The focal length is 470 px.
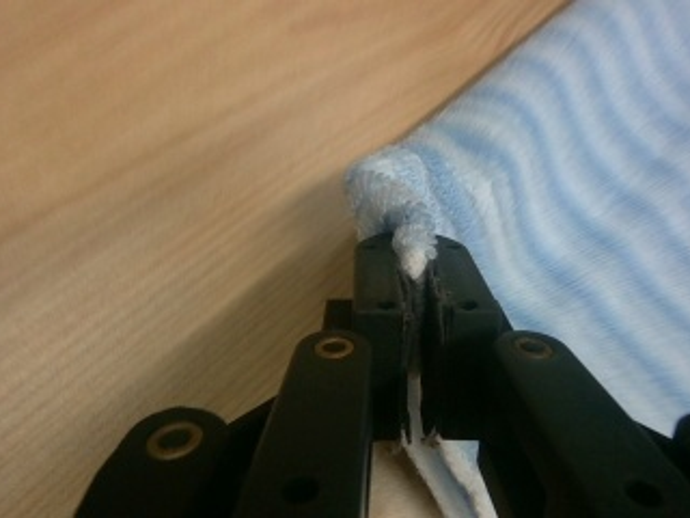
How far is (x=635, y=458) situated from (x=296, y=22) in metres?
0.168

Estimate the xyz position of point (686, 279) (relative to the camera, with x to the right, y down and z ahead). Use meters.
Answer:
(0.123, 0.007, 0.162)

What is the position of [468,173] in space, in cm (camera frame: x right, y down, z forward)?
(4.1, -2.8, 15.4)

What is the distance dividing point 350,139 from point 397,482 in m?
0.106

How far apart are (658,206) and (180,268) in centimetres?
17.1

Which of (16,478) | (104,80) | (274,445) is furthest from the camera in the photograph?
(104,80)

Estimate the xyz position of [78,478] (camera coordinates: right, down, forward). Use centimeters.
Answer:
(-6.6, 5.4, 11.7)

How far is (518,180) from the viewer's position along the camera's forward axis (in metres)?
0.161

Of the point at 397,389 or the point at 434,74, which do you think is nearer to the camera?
the point at 397,389

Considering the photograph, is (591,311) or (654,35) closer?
(591,311)

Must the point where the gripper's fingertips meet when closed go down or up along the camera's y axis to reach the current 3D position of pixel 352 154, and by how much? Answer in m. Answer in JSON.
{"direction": "up", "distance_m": 0.043}

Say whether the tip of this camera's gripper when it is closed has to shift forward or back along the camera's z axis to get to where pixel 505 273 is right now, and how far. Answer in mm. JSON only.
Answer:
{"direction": "forward", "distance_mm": 39}

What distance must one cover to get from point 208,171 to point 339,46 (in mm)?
68

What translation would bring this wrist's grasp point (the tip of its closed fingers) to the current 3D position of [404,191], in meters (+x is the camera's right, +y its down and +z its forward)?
(0.001, -0.025, 0.007)

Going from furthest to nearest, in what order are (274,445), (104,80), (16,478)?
(104,80)
(16,478)
(274,445)

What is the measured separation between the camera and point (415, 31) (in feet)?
0.583

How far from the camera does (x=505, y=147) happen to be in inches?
6.37

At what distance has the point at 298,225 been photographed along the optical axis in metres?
0.146

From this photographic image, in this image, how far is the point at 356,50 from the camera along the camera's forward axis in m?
0.170

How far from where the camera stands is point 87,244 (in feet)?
0.445

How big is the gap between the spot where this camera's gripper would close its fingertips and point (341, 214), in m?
0.045

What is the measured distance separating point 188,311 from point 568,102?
6.08 inches

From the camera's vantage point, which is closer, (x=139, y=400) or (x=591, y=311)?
(x=139, y=400)

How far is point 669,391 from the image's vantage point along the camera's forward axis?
0.490ft

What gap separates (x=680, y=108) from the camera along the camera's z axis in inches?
7.45

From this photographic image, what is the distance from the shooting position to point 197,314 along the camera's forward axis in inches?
5.30

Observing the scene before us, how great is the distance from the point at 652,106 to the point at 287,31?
0.149 metres
